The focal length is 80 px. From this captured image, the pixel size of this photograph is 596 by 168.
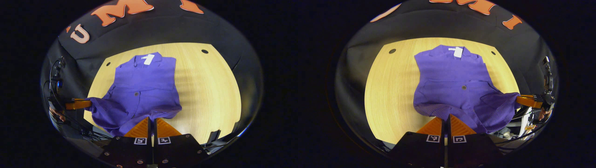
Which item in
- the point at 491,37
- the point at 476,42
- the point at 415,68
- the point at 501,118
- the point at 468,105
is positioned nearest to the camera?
the point at 501,118

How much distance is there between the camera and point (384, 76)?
0.992 ft

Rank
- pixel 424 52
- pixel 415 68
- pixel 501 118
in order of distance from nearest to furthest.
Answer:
pixel 501 118 → pixel 415 68 → pixel 424 52

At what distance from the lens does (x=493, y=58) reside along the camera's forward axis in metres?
0.534

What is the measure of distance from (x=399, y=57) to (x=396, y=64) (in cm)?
6.5

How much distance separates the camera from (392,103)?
0.870 feet

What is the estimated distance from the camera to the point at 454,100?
1.034 feet

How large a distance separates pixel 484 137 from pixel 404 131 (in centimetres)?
33.1

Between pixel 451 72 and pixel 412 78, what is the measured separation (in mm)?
202

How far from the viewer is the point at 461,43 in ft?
1.717

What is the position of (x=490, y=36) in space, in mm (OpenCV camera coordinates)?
(404, -518, 461)

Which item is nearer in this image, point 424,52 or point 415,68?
point 415,68

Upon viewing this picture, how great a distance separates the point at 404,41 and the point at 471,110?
2.356ft

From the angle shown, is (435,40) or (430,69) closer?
(430,69)

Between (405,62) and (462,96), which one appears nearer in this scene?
(462,96)

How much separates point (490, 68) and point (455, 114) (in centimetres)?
47.4

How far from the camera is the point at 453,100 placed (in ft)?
1.030

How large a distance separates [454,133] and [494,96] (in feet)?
0.966

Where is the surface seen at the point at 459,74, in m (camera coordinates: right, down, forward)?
(0.066, -0.065, 0.381)

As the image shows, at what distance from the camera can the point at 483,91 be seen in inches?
14.14

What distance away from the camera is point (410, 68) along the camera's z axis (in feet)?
1.165

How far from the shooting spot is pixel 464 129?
9.0 cm

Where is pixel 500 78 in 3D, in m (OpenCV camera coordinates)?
(0.407, -0.056, 0.455)
